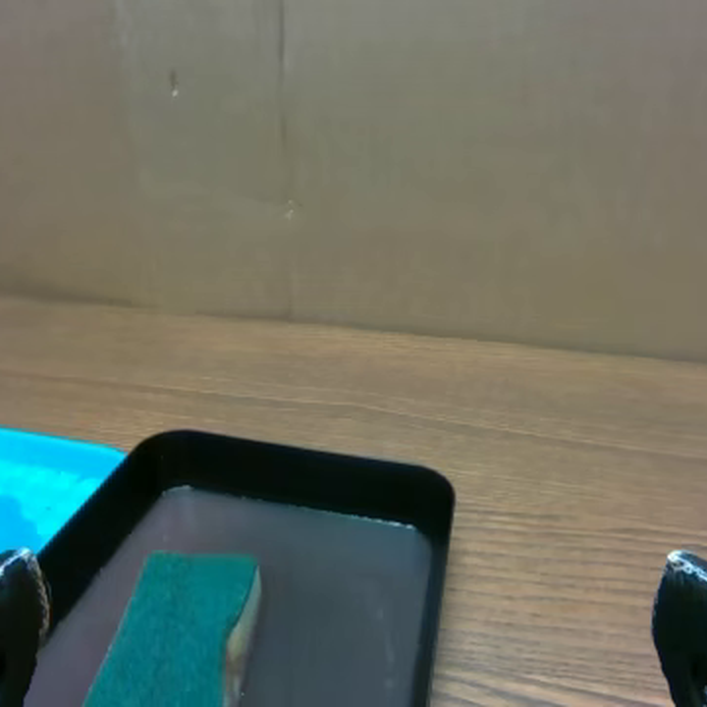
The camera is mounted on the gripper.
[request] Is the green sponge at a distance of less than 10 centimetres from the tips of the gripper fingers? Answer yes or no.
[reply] no
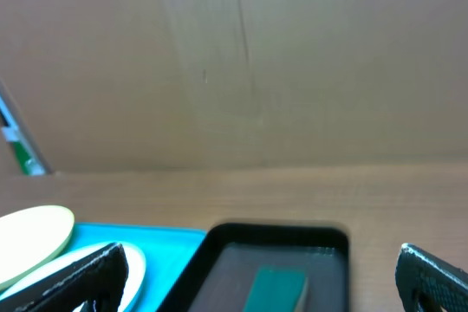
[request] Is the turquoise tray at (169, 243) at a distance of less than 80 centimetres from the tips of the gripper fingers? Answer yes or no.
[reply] yes
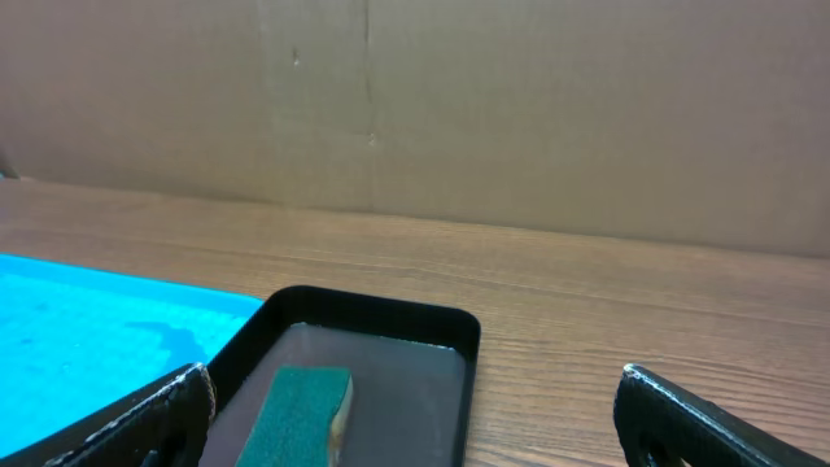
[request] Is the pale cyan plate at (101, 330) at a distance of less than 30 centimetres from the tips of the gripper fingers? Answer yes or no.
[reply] no
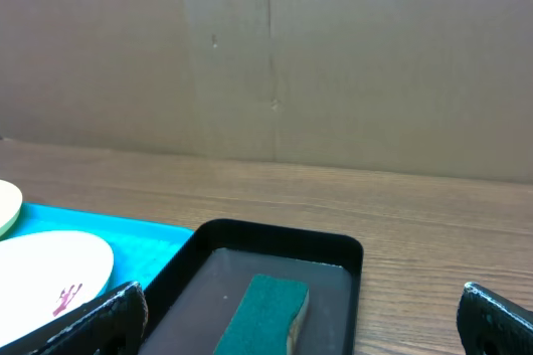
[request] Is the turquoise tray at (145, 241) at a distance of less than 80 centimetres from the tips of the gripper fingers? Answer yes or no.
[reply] yes
